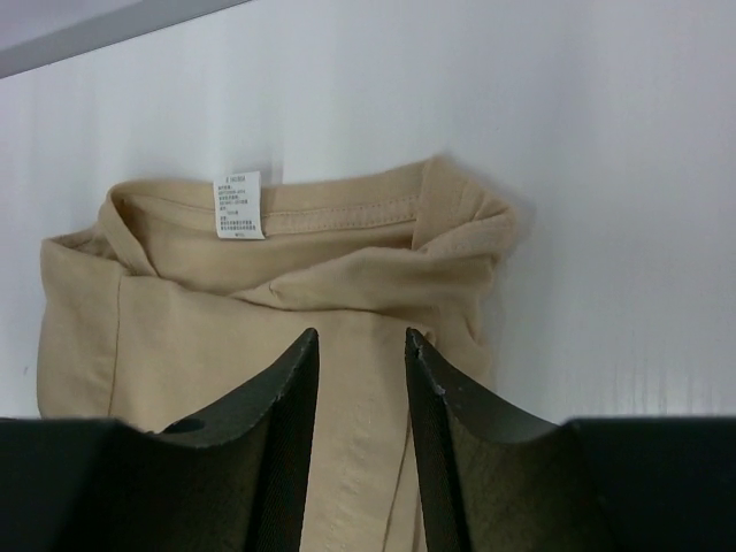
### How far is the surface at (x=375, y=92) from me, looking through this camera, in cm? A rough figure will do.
Maybe 21 cm.

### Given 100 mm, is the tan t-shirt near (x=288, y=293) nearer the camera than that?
no

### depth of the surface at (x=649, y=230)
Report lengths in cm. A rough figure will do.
Maybe 16 cm.

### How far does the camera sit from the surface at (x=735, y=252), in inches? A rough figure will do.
6 in from the camera.

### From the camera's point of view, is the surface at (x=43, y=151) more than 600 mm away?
no

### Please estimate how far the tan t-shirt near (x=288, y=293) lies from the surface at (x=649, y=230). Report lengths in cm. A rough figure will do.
Close to 15 cm.

